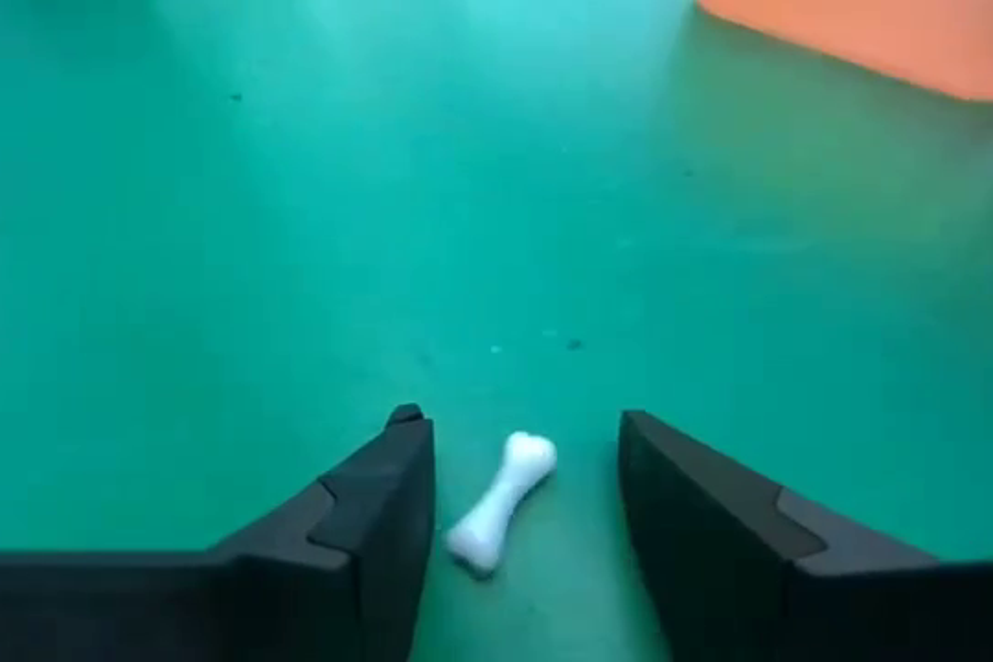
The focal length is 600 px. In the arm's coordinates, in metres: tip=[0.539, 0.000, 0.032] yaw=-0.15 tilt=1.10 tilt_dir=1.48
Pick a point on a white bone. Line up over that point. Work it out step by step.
White bone: at (504, 499)
Where the gripper would land: (532, 434)
Error right in the image ≈ -0.005 m
Error up in the image ≈ -0.014 m
Image right, in the arm's axes = (cos(yaw), sin(yaw)) = (cos(-0.15), sin(-0.15)) = (0.989, -0.149)
Image up, in the arm's axes = (-sin(yaw), cos(yaw)) = (0.149, 0.989)
Move = error right * image right + error up * image up = -0.005 * (0.989, -0.149) + (-0.014) * (0.149, 0.989) = (-0.007, -0.013) m
New position = tip + move = (0.539, 0.000) + (-0.007, -0.013) = (0.532, -0.013) m
Length of the move = sqrt((-0.007)^2 + (-0.013)^2) = 0.015 m
Lined up already (within 0.02 m)? 0.015 < 0.02, so yes
